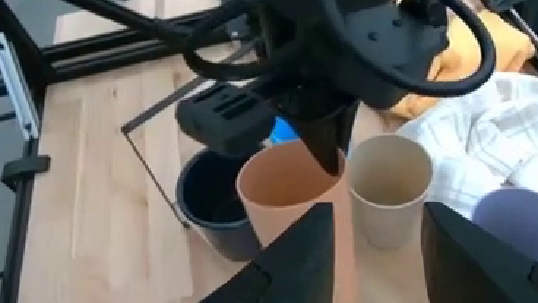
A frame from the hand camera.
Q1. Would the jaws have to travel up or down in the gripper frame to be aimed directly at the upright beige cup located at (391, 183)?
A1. down

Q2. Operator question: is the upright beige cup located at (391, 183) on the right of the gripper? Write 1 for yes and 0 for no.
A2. 1

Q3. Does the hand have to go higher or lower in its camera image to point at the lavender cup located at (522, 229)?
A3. down

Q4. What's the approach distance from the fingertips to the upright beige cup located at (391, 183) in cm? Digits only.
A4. 34.1

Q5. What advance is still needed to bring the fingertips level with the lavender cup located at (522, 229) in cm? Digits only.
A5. 25.4

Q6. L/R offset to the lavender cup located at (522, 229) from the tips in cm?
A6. right: 14.3

